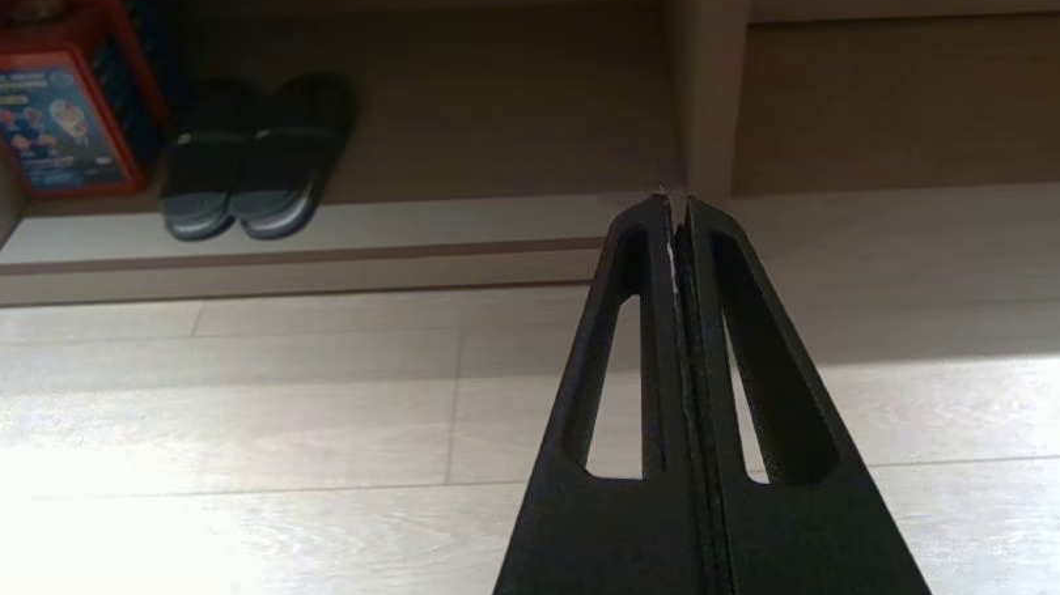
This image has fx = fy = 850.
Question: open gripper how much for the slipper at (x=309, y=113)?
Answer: 10.3 centimeters

